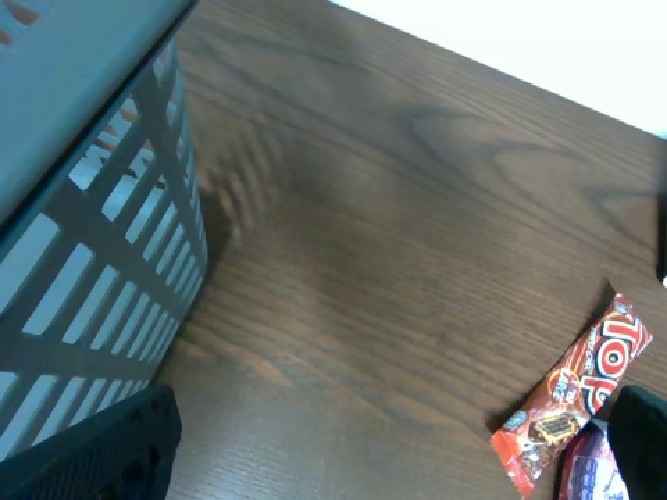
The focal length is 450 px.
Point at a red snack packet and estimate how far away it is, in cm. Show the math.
Pixel: (577, 386)
Edge pixels: (506, 470), (634, 313)
Apparent size = √((634 - 506)² + (470 - 313)²) = 203 px
Physical size ≈ 16.2 cm
Distance = focal length · physical size / apparent size = 450 · 16.2 / 203 = 35.9 cm
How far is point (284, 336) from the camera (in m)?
0.333
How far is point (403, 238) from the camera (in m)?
0.378
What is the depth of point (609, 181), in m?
0.441
